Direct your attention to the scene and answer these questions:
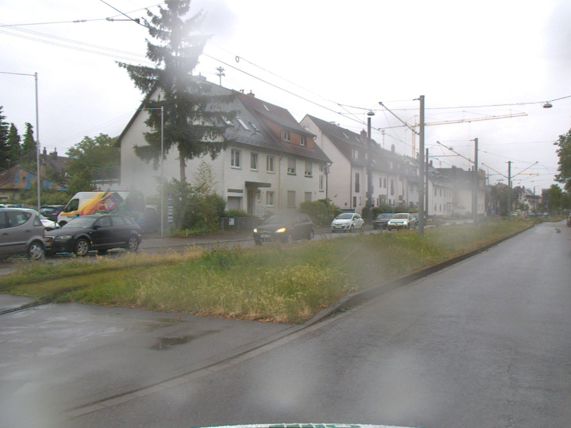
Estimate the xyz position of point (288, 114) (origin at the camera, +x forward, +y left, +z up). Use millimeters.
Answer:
(62119, -279, 10272)

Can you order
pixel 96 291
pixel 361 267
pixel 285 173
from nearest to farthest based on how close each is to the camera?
pixel 96 291 → pixel 361 267 → pixel 285 173

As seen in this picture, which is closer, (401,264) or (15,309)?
(15,309)

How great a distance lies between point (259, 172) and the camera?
47.4 metres

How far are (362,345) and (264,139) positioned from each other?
43.1 m

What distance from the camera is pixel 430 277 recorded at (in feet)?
42.5

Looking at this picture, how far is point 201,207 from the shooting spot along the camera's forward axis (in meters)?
35.0

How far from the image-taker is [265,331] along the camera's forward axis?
7078mm

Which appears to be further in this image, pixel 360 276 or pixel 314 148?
pixel 314 148

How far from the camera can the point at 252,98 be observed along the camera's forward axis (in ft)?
183

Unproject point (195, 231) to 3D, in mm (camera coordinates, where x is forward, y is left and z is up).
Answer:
(34436, 5363, -1007)

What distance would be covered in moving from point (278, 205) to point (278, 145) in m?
5.05

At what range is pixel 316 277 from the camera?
983 centimetres

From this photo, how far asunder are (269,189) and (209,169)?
24.8 ft

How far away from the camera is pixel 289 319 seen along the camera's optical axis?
7695 millimetres

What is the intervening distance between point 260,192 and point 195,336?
3937 cm

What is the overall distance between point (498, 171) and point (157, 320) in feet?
216

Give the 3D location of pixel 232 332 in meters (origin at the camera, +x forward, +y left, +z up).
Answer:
(8.04, 0.74, -1.57)

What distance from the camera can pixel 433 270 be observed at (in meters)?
14.3

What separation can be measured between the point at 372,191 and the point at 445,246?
56.0 meters

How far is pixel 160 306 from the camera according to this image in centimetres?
862

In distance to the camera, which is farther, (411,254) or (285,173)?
(285,173)

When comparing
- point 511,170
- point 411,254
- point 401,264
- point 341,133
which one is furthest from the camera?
point 341,133
